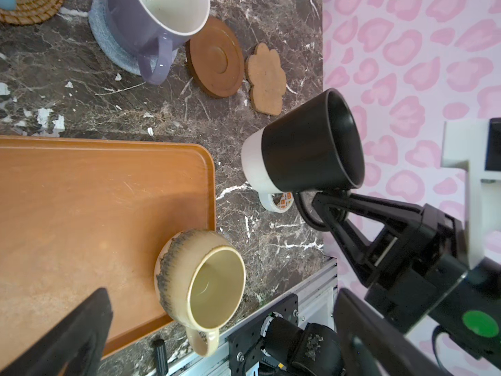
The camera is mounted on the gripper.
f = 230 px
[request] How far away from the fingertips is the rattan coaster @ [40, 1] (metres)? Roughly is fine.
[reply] 0.29 meters
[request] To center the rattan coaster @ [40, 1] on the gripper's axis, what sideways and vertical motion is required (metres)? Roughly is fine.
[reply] left: 0.17 meters / up: 0.12 meters
